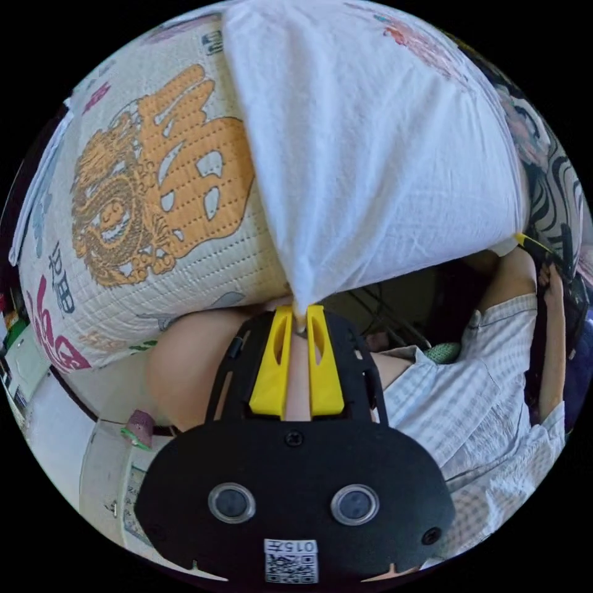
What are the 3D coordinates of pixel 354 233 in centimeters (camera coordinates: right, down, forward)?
(4.0, -5.1, 11.8)

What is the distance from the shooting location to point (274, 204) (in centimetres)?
9.5

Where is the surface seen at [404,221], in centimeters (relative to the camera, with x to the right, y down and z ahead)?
(8.6, -6.8, 12.0)

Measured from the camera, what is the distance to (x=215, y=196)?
0.289 feet

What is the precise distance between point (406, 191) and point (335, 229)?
0.229 feet

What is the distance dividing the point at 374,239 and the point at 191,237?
0.428 feet

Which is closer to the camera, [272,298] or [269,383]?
[269,383]

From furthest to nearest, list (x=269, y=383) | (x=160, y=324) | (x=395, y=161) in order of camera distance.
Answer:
(x=160, y=324) → (x=395, y=161) → (x=269, y=383)

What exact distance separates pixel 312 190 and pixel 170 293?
128mm

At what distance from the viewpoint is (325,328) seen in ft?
0.320

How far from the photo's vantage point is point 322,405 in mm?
61

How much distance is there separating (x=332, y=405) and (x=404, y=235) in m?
0.143

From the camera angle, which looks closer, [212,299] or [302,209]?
[302,209]

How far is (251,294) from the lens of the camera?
0.144m

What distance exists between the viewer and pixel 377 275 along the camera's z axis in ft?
0.521

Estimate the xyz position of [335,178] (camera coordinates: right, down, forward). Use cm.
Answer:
(2.3, -8.1, 9.5)

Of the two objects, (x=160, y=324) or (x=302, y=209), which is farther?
(x=160, y=324)

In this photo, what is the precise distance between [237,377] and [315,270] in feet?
0.287

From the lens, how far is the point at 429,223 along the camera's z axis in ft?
0.410

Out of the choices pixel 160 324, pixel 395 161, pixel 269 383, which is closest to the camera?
pixel 269 383

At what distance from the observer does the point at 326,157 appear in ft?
0.284

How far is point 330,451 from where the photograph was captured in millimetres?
41

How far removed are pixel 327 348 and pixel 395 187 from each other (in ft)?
0.410
